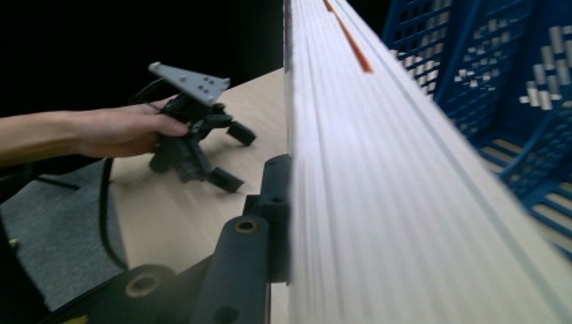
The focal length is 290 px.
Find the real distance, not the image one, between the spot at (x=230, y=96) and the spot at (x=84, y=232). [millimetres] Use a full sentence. The distance of the spot at (x=230, y=96) from the spot at (x=84, y=232) is about 1250 mm.
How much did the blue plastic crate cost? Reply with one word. Unknown
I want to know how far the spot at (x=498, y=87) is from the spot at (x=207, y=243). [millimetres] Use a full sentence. The spot at (x=498, y=87) and the spot at (x=207, y=243) sit about 367 mm from each other.
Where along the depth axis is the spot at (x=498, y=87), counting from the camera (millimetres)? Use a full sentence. From the viewpoint of this photo, the spot at (x=498, y=87) is 327 mm away.
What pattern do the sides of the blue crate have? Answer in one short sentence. The sides have a grid of open holes.
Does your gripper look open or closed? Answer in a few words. Can't tell from this view
